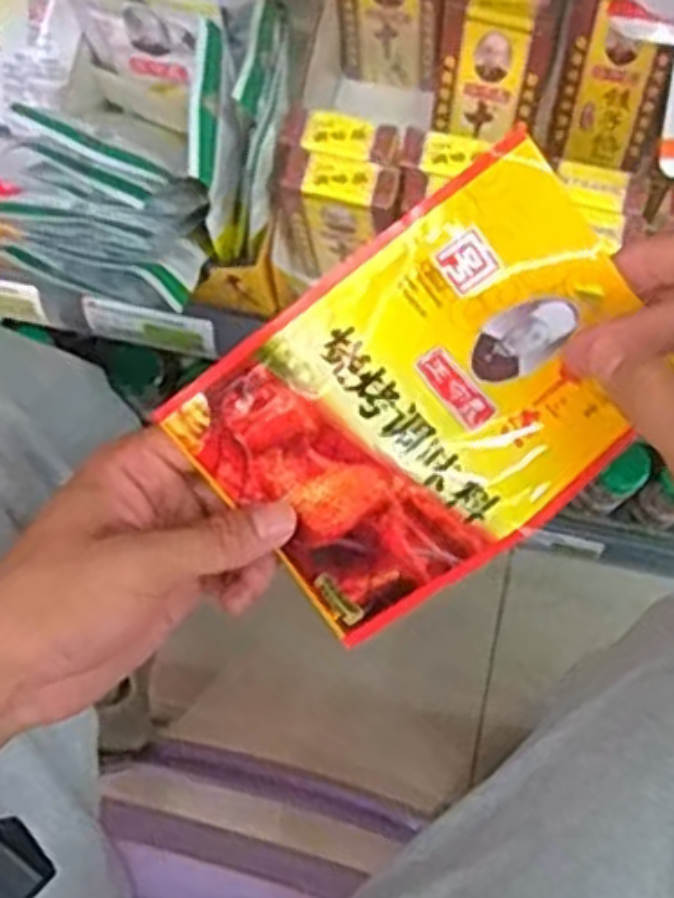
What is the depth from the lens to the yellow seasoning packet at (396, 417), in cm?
38.7
